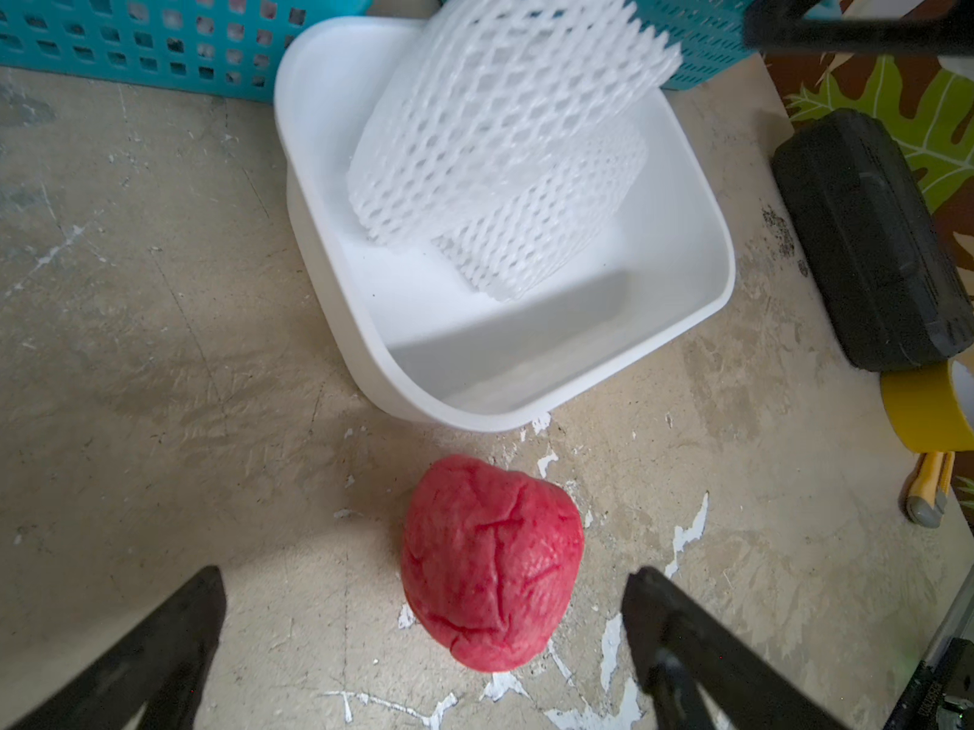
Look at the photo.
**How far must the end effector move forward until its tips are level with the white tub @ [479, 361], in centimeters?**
13.7 centimeters

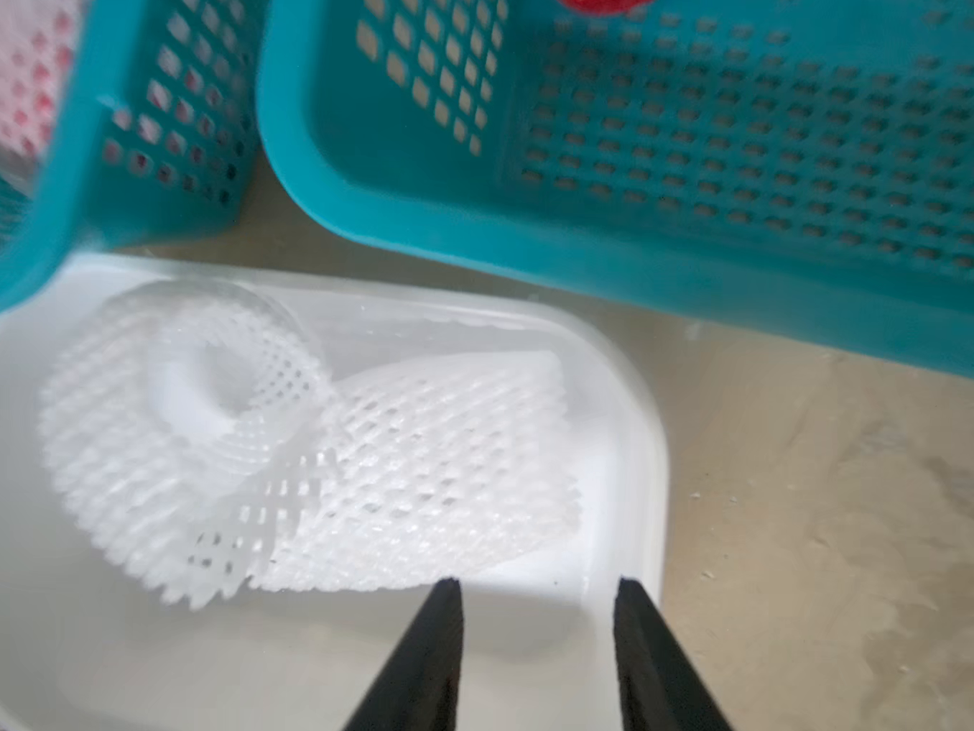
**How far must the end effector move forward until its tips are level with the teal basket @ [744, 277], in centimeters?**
3.9 centimeters

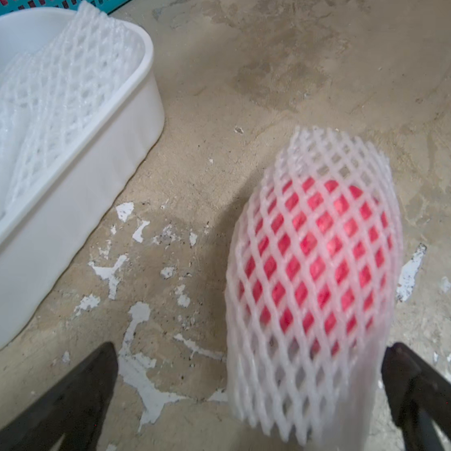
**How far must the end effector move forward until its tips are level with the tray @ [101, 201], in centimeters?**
10.5 centimeters

